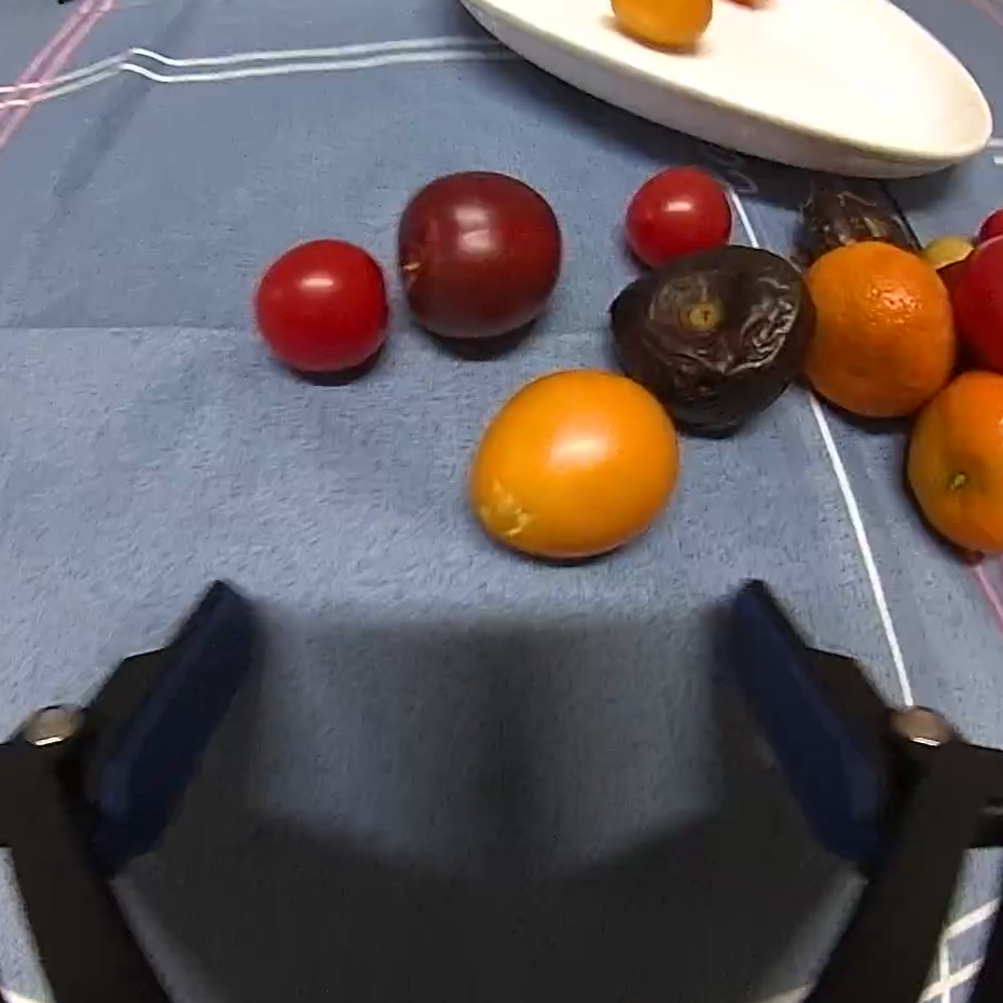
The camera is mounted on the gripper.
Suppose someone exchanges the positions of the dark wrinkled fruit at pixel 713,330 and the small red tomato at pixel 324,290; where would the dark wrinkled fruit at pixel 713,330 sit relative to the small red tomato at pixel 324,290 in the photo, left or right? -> left
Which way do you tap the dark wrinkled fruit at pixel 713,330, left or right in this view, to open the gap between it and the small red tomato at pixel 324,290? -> right
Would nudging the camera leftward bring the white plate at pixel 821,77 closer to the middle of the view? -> no
